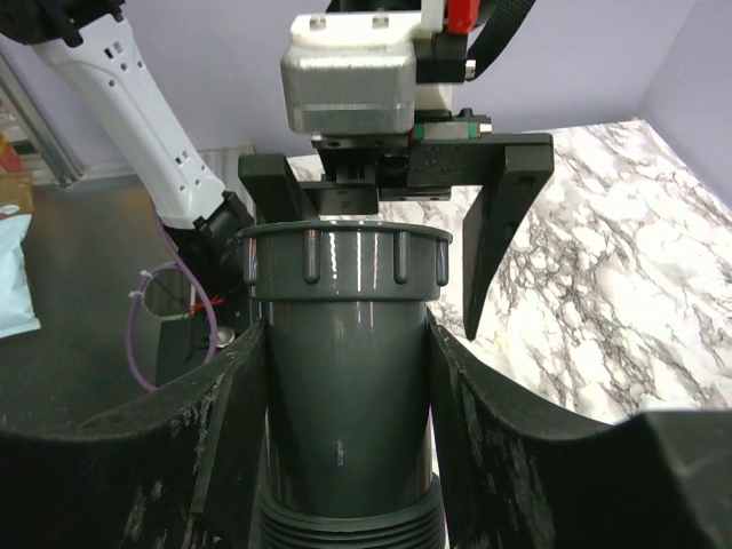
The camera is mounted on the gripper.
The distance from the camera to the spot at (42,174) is 72.5 centimetres.
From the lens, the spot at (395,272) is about 11.9 centimetres away.
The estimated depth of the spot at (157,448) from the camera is 6.5 centimetres.
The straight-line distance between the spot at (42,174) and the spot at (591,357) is 86.9 centimetres.
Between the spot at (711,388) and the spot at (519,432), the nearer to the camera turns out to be the spot at (519,432).
